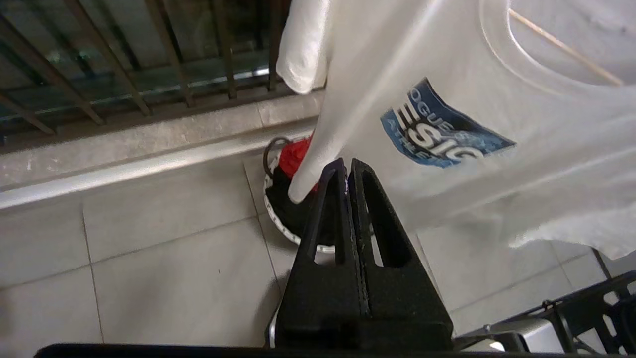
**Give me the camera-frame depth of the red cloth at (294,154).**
roughly 39.0 inches

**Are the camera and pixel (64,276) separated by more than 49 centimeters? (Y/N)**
Y

